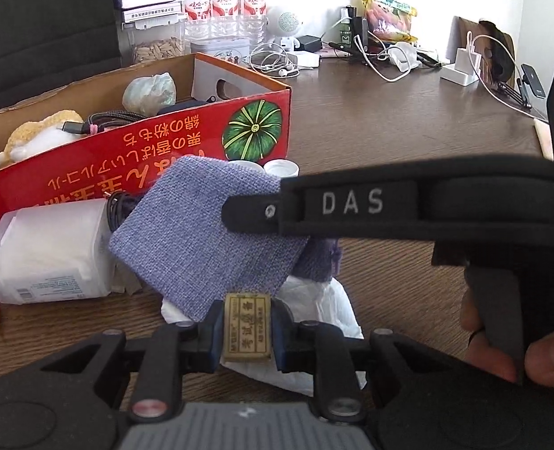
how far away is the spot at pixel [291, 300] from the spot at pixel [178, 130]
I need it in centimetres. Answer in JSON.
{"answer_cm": 15.1}
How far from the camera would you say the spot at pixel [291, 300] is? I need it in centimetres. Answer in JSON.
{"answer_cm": 16.2}
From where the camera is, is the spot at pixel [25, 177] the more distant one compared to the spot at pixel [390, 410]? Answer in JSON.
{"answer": true}
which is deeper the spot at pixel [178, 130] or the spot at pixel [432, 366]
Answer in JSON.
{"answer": "spot at pixel [178, 130]"}
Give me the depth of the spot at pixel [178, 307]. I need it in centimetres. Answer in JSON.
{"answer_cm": 16.0}
